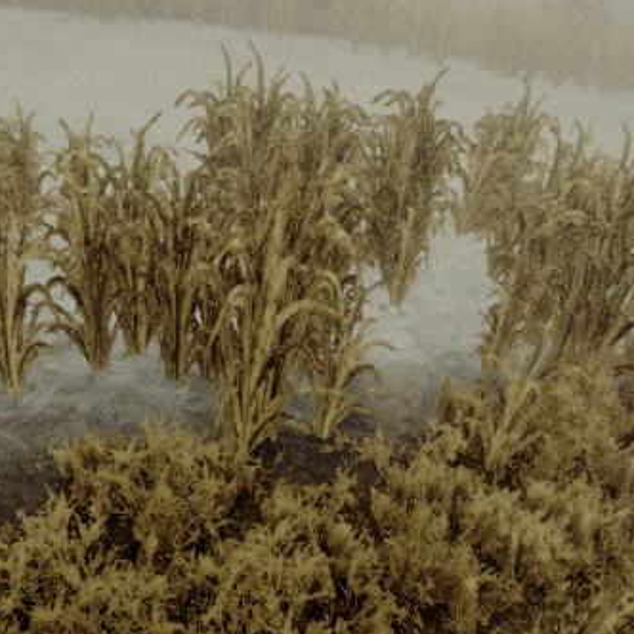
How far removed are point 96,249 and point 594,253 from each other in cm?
379

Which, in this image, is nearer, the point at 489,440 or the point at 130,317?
the point at 489,440

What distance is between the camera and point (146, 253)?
178 inches

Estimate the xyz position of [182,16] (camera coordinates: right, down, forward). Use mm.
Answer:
(-4521, -9720, 21146)

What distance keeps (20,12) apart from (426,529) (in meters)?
19.5

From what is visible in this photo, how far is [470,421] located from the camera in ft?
14.3

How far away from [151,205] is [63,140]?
20.5ft

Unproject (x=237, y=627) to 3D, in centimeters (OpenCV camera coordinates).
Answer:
(-40, 155, 286)

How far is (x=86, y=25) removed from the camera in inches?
692

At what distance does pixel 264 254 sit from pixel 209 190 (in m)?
2.13

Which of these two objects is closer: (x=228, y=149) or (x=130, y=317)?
(x=130, y=317)

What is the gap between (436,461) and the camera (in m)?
4.34

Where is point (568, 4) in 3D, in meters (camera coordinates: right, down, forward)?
(8.53, -10.56, 23.45)

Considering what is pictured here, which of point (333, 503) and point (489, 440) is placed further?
point (489, 440)

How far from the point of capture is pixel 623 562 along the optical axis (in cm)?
367

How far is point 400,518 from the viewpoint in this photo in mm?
3497

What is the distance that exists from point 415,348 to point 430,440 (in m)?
1.40

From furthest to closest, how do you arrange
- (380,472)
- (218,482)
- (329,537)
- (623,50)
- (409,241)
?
1. (623,50)
2. (409,241)
3. (380,472)
4. (329,537)
5. (218,482)

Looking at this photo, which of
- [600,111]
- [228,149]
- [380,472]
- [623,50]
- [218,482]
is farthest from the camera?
[623,50]

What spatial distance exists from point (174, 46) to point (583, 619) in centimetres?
1728

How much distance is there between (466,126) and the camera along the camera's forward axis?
14.5 meters

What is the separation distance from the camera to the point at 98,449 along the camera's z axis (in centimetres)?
366

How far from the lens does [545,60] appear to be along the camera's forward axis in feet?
67.8
